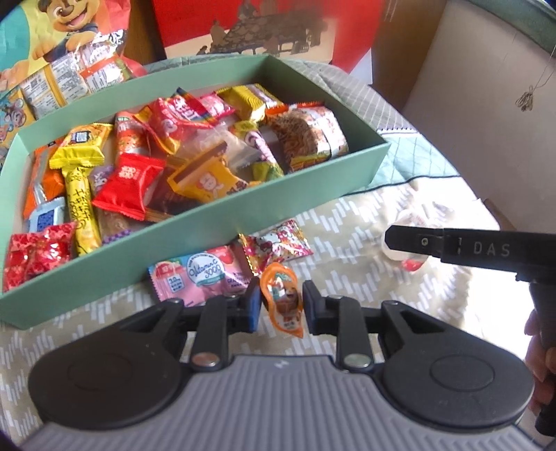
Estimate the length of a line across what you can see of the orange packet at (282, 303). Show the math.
Physical size: about 4.1 cm
Edge pixels: (274, 262), (289, 333)
Size in the image = sqrt((289 - 274)^2 + (333 - 262)^2) = 73 px
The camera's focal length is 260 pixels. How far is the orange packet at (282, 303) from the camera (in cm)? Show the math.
Depth = focal length * physical size / size in the image = 260 * 4.1 / 73 = 14.6 cm
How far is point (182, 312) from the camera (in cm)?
9.0
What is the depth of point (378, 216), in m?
0.243
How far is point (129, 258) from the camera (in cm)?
14.7
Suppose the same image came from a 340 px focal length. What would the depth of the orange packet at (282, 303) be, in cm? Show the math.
Depth = focal length * physical size / size in the image = 340 * 4.1 / 73 = 19.1 cm
